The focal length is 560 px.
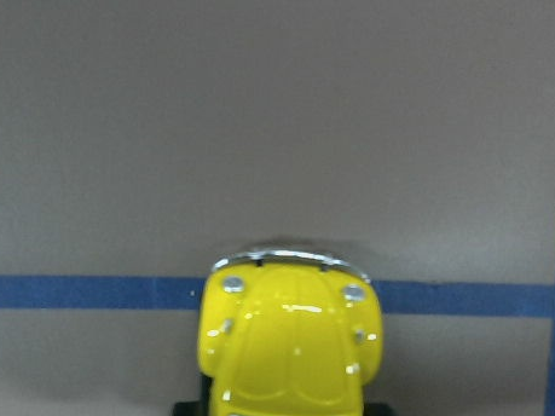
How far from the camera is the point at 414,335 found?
167mm

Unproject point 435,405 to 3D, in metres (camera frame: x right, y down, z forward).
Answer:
(0.047, 0.059, 0.169)

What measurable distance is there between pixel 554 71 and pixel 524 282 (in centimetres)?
6.0

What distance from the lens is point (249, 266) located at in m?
0.149

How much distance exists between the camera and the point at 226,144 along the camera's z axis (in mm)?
158

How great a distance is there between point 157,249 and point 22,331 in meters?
0.047

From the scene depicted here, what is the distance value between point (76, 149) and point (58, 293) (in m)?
0.042

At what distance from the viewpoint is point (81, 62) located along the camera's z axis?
0.153 m

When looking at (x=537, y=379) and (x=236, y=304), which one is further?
(x=537, y=379)

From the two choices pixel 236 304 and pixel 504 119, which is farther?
pixel 504 119

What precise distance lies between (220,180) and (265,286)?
35 millimetres

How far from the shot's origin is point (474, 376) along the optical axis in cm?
17.0

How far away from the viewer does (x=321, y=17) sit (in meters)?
0.158

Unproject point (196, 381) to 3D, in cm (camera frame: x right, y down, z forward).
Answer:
(-2.4, 5.1, 16.3)

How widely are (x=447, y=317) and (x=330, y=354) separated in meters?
0.048

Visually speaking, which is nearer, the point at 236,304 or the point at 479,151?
the point at 236,304

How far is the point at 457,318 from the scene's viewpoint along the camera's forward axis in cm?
16.8

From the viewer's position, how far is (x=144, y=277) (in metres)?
0.159

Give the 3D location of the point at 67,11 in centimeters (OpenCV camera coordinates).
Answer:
(-5.7, -5.4, 15.2)

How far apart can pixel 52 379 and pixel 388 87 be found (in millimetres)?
129

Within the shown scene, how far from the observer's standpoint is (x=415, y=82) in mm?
161
